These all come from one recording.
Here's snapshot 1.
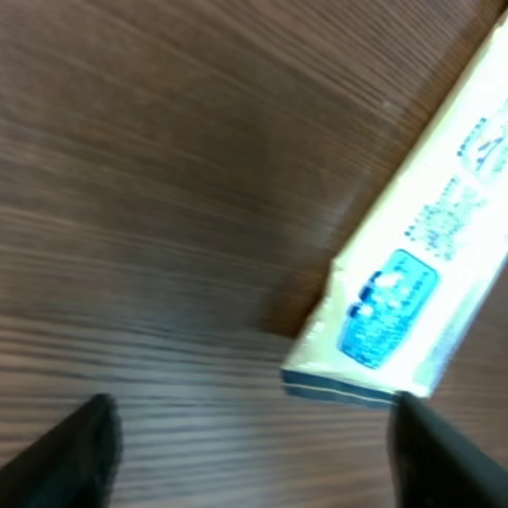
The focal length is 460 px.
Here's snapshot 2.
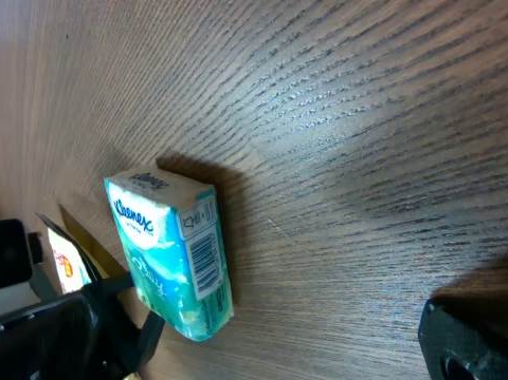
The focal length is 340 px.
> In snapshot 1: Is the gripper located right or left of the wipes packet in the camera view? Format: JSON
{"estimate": "left"}
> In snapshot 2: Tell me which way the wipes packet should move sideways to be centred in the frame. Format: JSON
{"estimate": "right"}
